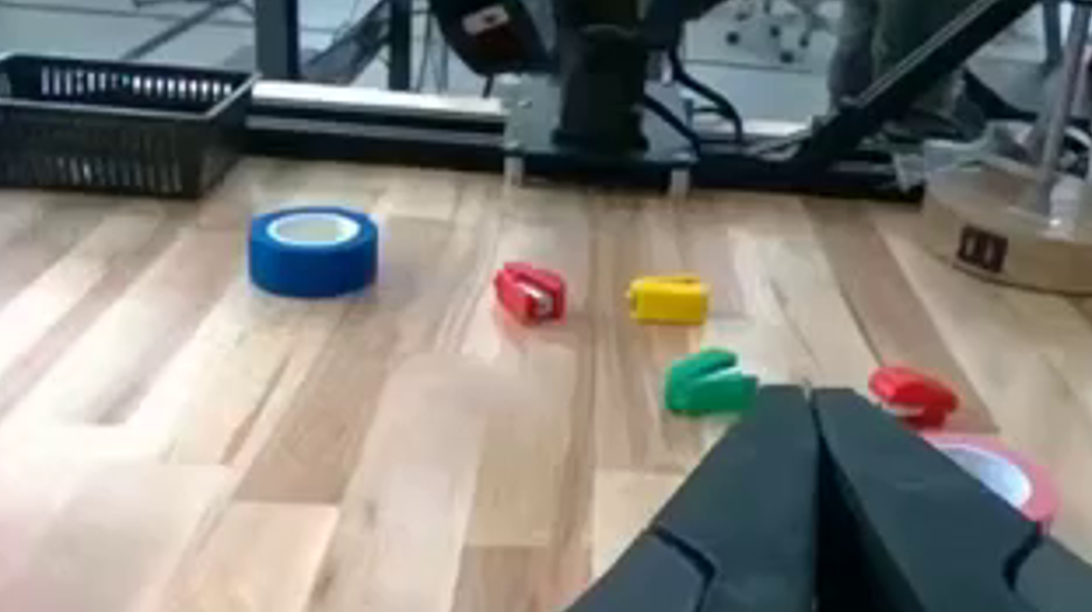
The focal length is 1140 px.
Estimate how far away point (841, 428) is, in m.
0.096
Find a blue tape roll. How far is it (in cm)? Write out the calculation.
Pixel: (316, 243)
Edge pixels: (250, 253), (376, 253)
Size in the image = 376 − 250 = 126 px
Physical size ≈ 6.0 cm
Distance from the camera = focal length × physical size / size in the image = 1140 × 6.0 / 126 = 54.3 cm
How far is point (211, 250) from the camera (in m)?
0.592
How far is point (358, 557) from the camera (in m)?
0.375
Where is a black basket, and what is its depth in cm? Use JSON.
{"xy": [89, 127], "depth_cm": 61.5}
